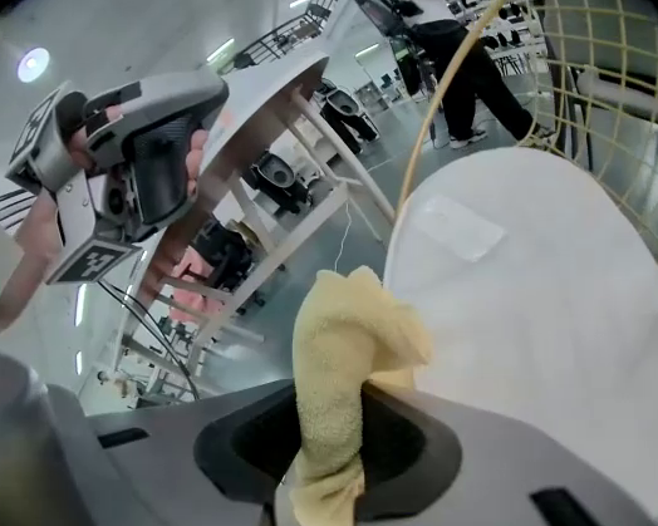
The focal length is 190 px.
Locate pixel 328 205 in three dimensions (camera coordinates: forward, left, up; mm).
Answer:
(637, 3, 199)

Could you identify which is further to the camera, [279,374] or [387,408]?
[279,374]

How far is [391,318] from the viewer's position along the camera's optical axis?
89 millimetres

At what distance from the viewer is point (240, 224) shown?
9.573 feet

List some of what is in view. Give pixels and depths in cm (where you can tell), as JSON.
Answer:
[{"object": "seat", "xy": [546, 322]}, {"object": "cloth", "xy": [340, 370], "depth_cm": 7.9}]

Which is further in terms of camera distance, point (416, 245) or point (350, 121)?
point (350, 121)

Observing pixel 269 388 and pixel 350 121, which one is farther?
pixel 350 121

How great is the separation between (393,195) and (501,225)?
1.318 metres

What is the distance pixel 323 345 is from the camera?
0.082 meters

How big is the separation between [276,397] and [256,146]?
0.606m

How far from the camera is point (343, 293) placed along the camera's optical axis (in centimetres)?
9.3

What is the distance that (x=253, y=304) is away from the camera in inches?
65.75

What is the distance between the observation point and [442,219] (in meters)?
0.215

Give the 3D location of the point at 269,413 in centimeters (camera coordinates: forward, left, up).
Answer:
(5.9, 2.4, -5.9)

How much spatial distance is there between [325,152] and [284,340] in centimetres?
339.4

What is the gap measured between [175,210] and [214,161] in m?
0.218

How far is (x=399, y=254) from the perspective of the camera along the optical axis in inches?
9.06

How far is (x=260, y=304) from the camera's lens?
1.504 metres
